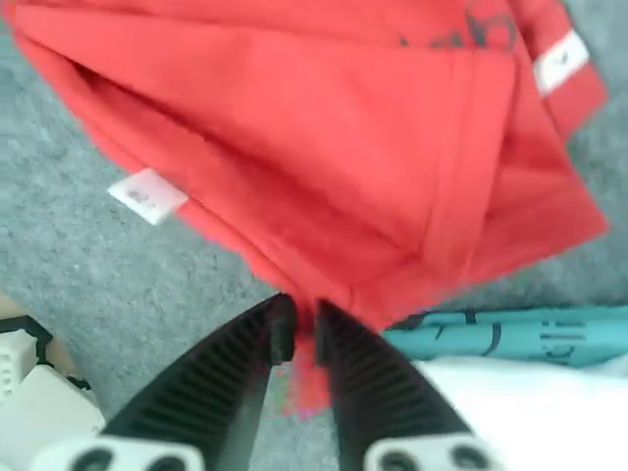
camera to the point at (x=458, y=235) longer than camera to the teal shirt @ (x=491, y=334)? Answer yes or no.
no
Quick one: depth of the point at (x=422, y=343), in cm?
20.7 cm
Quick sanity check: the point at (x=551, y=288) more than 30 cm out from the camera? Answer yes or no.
no
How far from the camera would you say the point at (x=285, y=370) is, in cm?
23.3 cm
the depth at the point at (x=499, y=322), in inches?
8.1 in
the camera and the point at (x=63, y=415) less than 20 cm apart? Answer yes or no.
no
